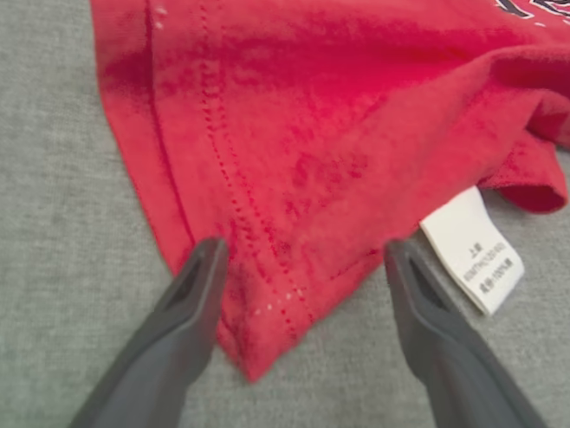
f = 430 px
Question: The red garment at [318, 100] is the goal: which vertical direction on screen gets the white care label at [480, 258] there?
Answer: up

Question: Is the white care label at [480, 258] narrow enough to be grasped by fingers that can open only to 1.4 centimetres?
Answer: no

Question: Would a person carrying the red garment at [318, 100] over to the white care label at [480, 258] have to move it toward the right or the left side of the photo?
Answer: right

